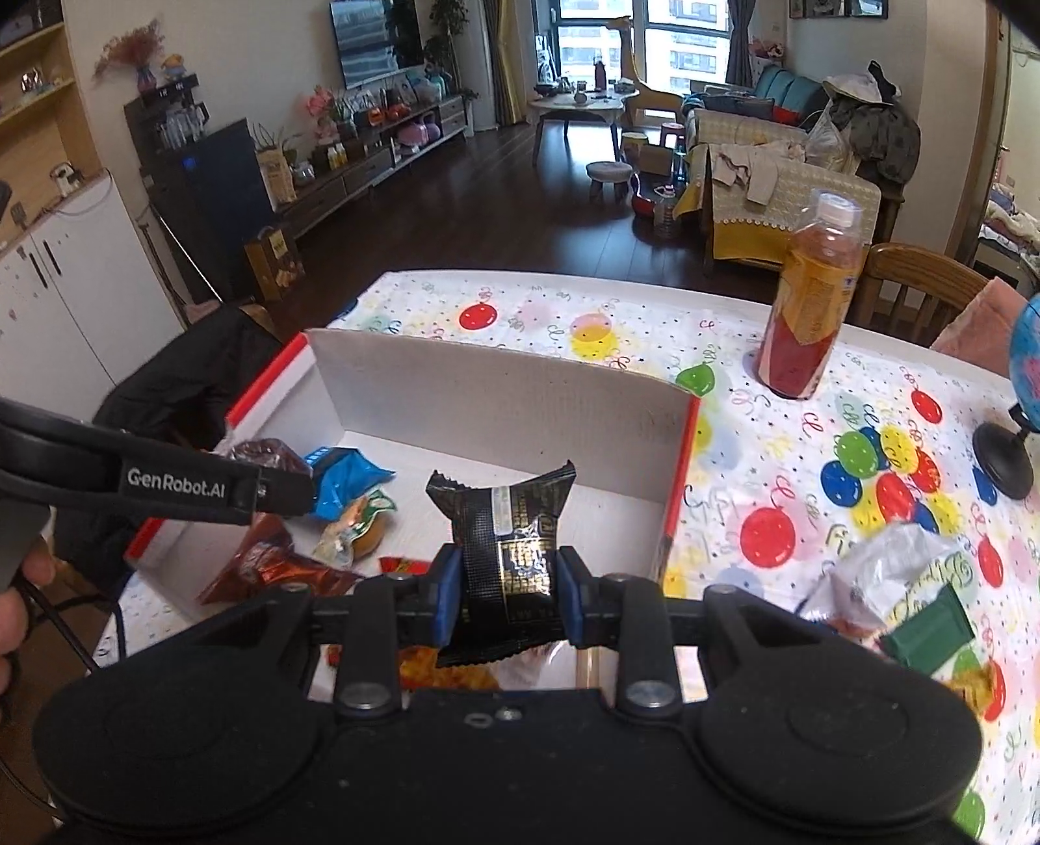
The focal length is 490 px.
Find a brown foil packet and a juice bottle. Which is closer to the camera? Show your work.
Brown foil packet: at (504, 529), depth ≈ 14.3 cm
Juice bottle: at (825, 250), depth ≈ 28.5 cm
Compare the depths: 14.3 < 28.5
Closer: brown foil packet
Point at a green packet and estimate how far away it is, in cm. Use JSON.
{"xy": [355, 535], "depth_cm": 29.3}
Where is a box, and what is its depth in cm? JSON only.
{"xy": [481, 415], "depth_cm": 32.8}
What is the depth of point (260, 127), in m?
2.00
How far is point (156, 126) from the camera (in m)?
1.31
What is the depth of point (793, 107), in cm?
194.3
